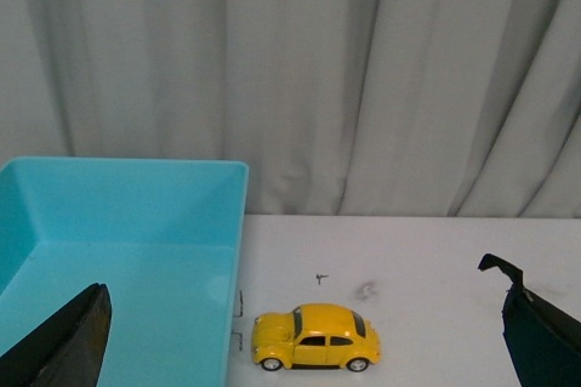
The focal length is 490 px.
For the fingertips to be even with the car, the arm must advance 0.188 metres.
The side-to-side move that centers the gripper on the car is 0.043 metres to the right.
